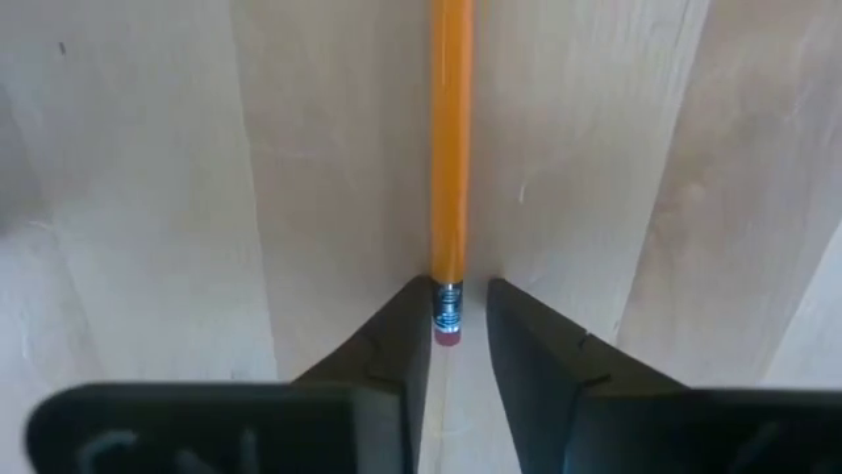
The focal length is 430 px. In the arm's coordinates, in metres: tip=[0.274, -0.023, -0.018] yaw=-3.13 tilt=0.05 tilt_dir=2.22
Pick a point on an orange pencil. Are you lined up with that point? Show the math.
Orange pencil: pixel (451, 145)
Going straight down, the gripper lands at: (459, 308)
Gap right in the image ≈ -0.005 m
Gap up in the image ≈ 0.043 m
Image right, in the arm's axes = (cos(yaw), sin(yaw)) = (cos(-3.13), sin(-3.13)) = (-1.000, -0.012)
Image up, in the arm's axes = (-sin(yaw), cos(yaw)) = (0.012, -1.000)
Move = gap right × image right + gap up × image up = -0.005 × (-1.000, -0.012) + 0.043 × (0.012, -1.000) = (0.006, -0.043) m
New position = tip + move = (0.274, -0.023) + (0.006, -0.043) = (0.280, -0.066) m
Distance to move = √(0.006² + (-0.043)²) = 0.043 m
Lined up (within 0.02 m)? 0.043 ≥ 0.02, so no
